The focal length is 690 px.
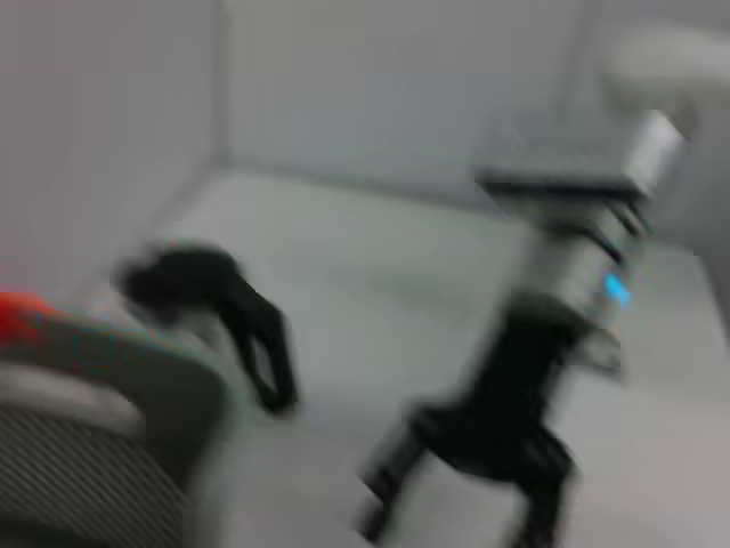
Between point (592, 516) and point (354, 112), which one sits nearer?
point (592, 516)

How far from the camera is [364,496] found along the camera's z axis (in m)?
0.493

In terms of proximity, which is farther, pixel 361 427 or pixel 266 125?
pixel 266 125

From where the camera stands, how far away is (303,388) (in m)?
0.580

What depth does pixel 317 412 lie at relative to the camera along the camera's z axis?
55.7 cm

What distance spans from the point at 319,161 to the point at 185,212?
17.8 cm

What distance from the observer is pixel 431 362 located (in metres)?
0.623

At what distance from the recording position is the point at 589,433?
56.7cm

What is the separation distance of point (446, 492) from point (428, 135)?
0.453m

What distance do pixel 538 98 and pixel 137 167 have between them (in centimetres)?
43.5

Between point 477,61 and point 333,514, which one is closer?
point 333,514

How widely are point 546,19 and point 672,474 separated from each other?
46.1cm

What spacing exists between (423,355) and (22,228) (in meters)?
0.349

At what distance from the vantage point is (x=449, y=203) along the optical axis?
2.849 ft

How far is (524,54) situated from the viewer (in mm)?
750

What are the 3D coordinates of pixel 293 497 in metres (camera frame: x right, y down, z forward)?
(-0.044, 0.152, 0.486)

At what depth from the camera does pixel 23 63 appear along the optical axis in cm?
50.1

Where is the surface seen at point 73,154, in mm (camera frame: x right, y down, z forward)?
(-238, -104, 589)

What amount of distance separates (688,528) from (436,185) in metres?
0.480

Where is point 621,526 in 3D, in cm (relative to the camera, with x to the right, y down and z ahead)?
(18.5, 17.4, 49.2)

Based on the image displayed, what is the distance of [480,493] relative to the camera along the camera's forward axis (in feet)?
1.661
